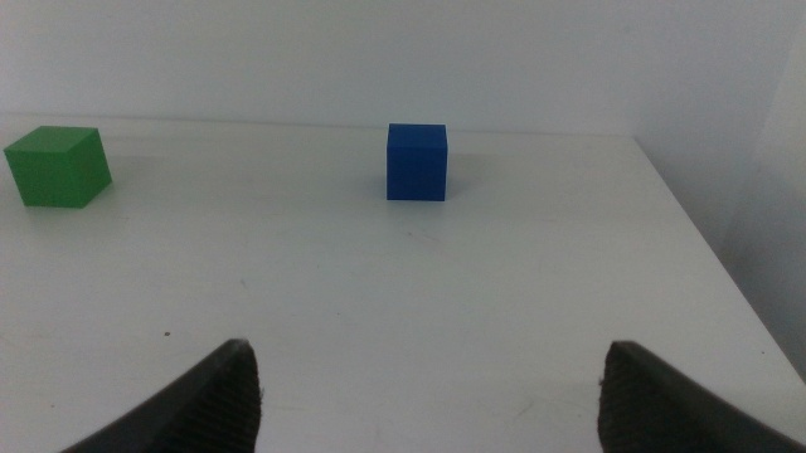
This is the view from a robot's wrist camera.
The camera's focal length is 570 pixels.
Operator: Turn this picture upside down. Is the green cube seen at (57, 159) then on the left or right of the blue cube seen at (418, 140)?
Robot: right
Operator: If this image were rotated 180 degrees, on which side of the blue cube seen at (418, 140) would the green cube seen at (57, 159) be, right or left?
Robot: right
